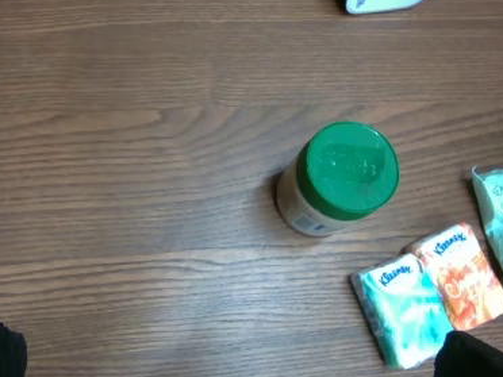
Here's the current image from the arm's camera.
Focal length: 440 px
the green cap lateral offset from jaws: 8.1 centimeters to the right
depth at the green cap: 29.2 centimeters
